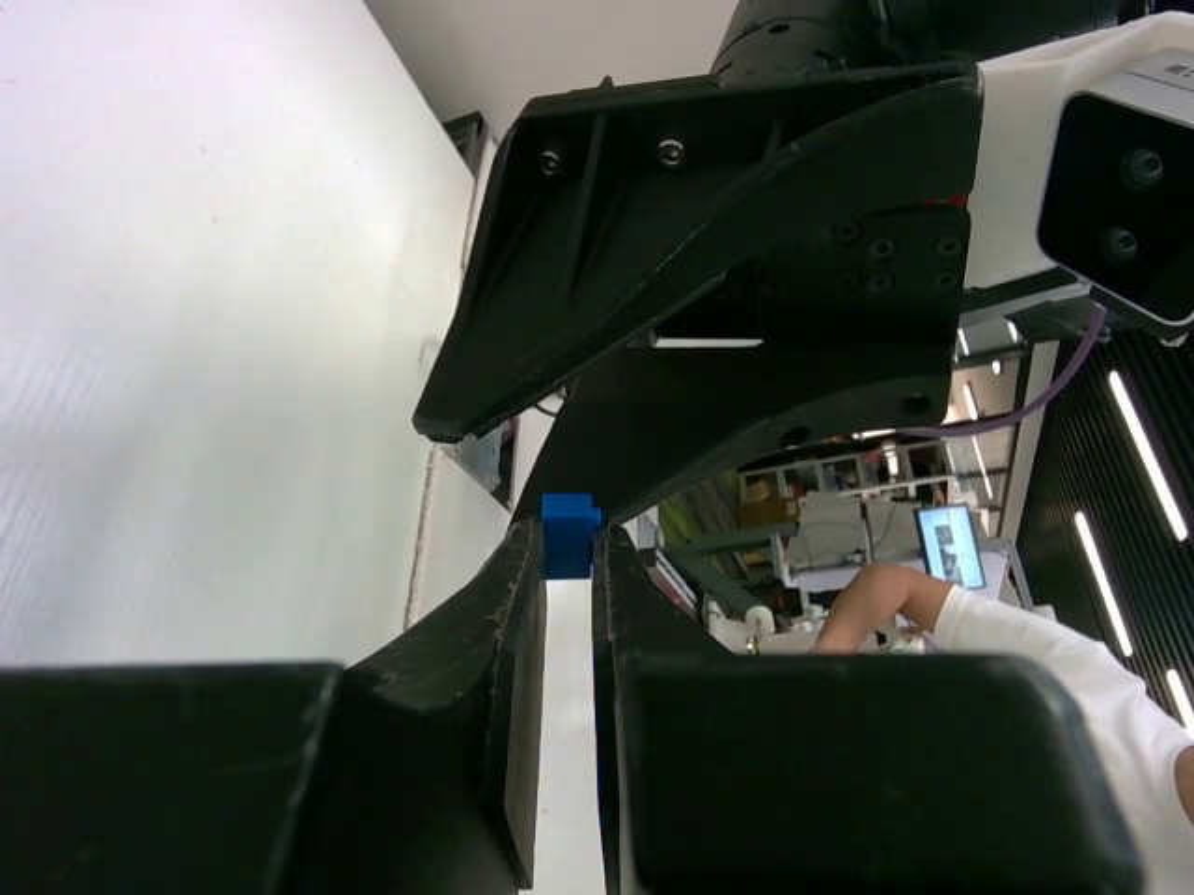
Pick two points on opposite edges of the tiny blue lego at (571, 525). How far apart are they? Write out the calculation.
Actual size ≈ 1.7 cm
Edge pixels: (571, 495), (571, 578)
Size in pixels = 578 - 495 = 83 px
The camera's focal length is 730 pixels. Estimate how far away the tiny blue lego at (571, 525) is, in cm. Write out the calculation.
Distance from the camera = focal length · actual size / size in pixels = 730 · 1.7 / 83 = 15.0 cm
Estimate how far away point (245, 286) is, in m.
0.425
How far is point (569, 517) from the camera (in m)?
0.142
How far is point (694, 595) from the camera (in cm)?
123.6
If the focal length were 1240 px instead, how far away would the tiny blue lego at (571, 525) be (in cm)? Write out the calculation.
Distance from the camera = focal length · actual size / size in pixels = 1240 · 1.7 / 83 = 25.4 cm
